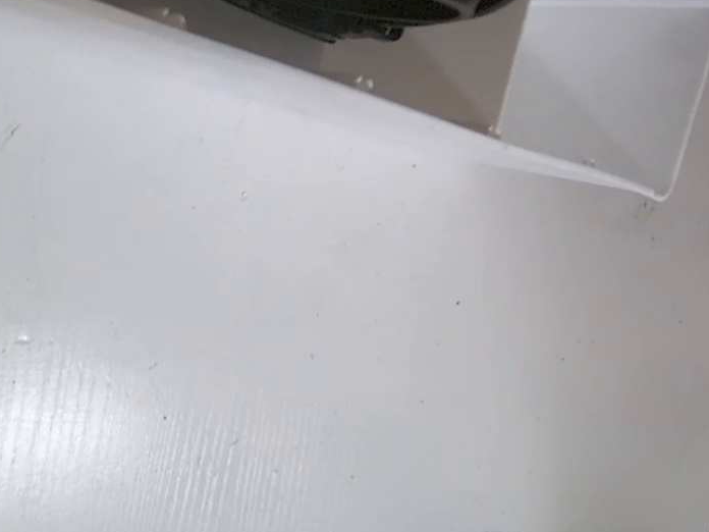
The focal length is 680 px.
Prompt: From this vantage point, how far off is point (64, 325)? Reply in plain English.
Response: Maybe 21.2 cm.

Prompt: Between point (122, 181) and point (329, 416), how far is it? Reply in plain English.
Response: It comes to 15.6 cm.

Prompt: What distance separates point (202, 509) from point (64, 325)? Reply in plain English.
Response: Best guess: 10.6 cm.

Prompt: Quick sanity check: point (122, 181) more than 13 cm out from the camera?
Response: yes

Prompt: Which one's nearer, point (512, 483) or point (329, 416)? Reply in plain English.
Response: It's point (329, 416).

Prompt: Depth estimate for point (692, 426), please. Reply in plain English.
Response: The depth is 66.7 cm.

